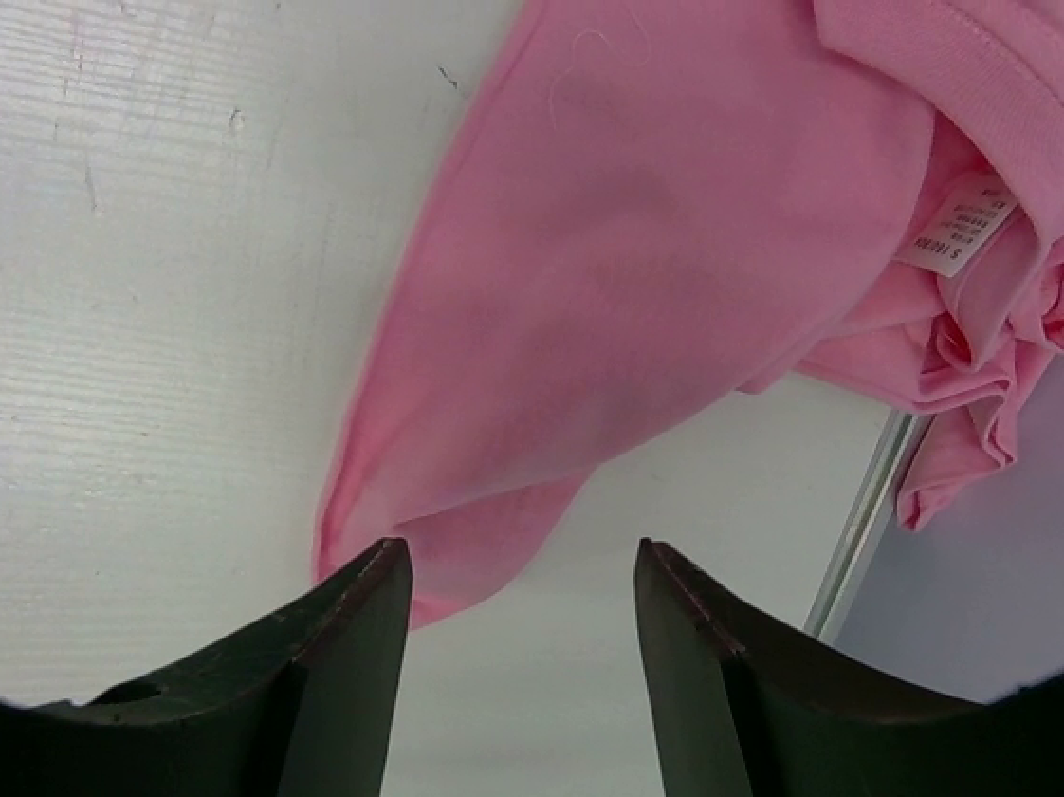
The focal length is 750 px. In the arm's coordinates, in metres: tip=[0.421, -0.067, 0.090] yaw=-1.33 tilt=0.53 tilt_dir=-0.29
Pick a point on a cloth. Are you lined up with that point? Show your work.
Cloth: at (679, 194)
Going straight down, the gripper lands at: (466, 459)
Gap right in the picture ≈ 0.061 m
Gap up in the picture ≈ 0.062 m
Picture right, in the arm's axes = (cos(yaw), sin(yaw)) = (cos(-1.33), sin(-1.33)) = (0.238, -0.971)
Picture up, in the arm's axes = (-sin(yaw), cos(yaw)) = (0.971, 0.238)
Move = gap right · picture right + gap up · picture up = 0.061 · (0.238, -0.971) + 0.062 · (0.971, 0.238) = (0.075, -0.044) m
Target = tip + move = (0.421, -0.067) + (0.075, -0.044) = (0.496, -0.111) m
Length of the move = √(0.075² + (-0.044)²) = 0.087 m
Lined up (within 0.02 m)? 0.087 ≥ 0.02, so no
